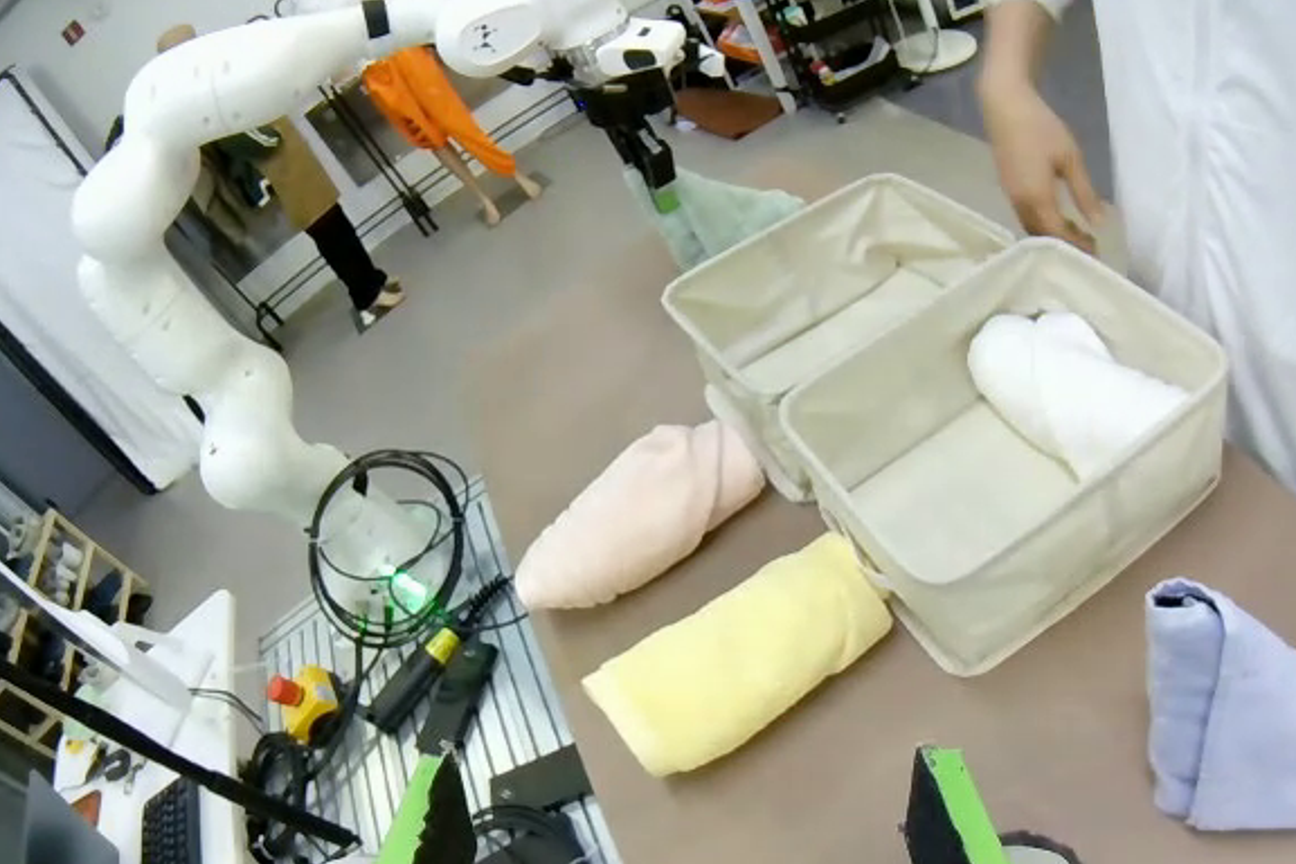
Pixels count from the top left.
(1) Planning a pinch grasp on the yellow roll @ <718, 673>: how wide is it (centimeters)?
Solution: That'd be about 9.6 centimeters.
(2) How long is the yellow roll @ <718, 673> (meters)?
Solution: Maybe 0.208 meters.
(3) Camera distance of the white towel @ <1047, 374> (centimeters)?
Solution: About 58.8 centimeters from the camera.
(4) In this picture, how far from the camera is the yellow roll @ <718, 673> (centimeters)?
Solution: The yellow roll @ <718, 673> sits about 57.5 centimeters away.
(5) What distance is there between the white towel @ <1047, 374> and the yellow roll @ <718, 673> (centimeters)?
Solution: Close to 34.2 centimeters.
